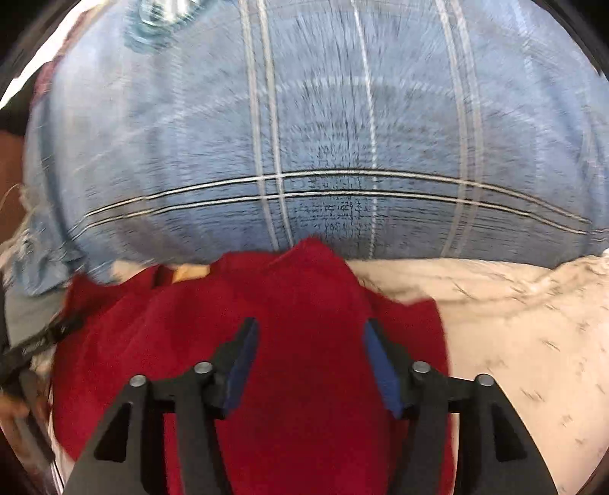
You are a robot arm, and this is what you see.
[request] At what distance from the camera does the surface at (x=396, y=76) appear in cm? Round it.
[reply] 12 cm
[request] Which of the surface at (x=110, y=297) or the surface at (x=499, y=238) is the shorter distance from the camera?
[reply] The surface at (x=499, y=238)
[request] Between the surface at (x=499, y=238) and the surface at (x=368, y=173), what's the distance in cm? Round it.
[reply] 14 cm
[request] Work out how far the surface at (x=368, y=173) is from the camera's viewpoint. Answer in cm. Round it.
[reply] 16 cm
[request] How far off is the surface at (x=185, y=155) from whoever took this picture in cm? Round it.
[reply] 17 cm
[request] Camera distance of the surface at (x=356, y=222) in cm? Round it.
[reply] 18 cm
